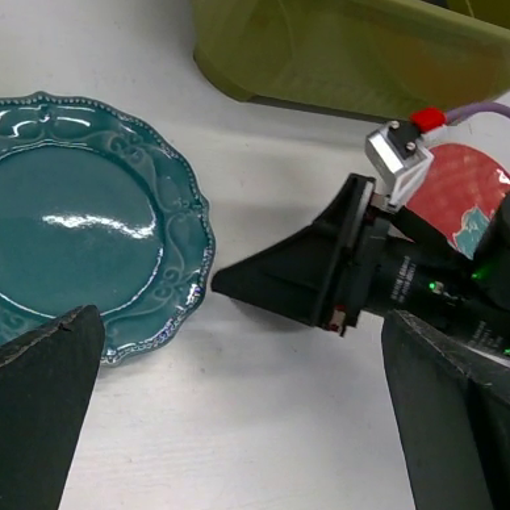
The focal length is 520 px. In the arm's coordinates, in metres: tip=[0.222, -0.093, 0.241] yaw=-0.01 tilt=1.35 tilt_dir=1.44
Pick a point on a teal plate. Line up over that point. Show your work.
Teal plate: pixel (53, 205)
Where the gripper would land: (89, 419)
Gap right in the picture: about -0.047 m
Gap up in the picture: about 0.142 m
Picture right, in the arm's axes = (cos(yaw), sin(yaw)) = (cos(-0.01), sin(-0.01)) = (1.000, -0.010)
Picture up, in the arm's axes = (-sin(yaw), cos(yaw)) = (0.010, 1.000)
Move = gap right * picture right + gap up * picture up = -0.047 * (1.000, -0.010) + 0.142 * (0.010, 1.000) = (-0.046, 0.142) m
New position = tip + move = (0.222, -0.093) + (-0.046, 0.142) = (0.176, 0.049) m
Distance to move = sqrt((-0.046)^2 + 0.142^2) = 0.149 m
Lined up already (within 0.02 m)? 0.149 >= 0.02, so no
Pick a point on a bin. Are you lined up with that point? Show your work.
Bin: pixel (292, 30)
Where the gripper would land: (89, 419)
Gap right in the picture: about 0.087 m
Gap up in the picture: about 0.275 m
Picture right, in the arm's axes = (cos(yaw), sin(yaw)) = (cos(-0.01), sin(-0.01)) = (1.000, -0.010)
Picture up, in the arm's axes = (-sin(yaw), cos(yaw)) = (0.010, 1.000)
Move = gap right * picture right + gap up * picture up = 0.087 * (1.000, -0.010) + 0.275 * (0.010, 1.000) = (0.090, 0.274) m
New position = tip + move = (0.222, -0.093) + (0.090, 0.274) = (0.312, 0.181) m
Distance to move = sqrt(0.090^2 + 0.274^2) = 0.288 m
Lined up (within 0.02 m)? 0.288 >= 0.02, so no
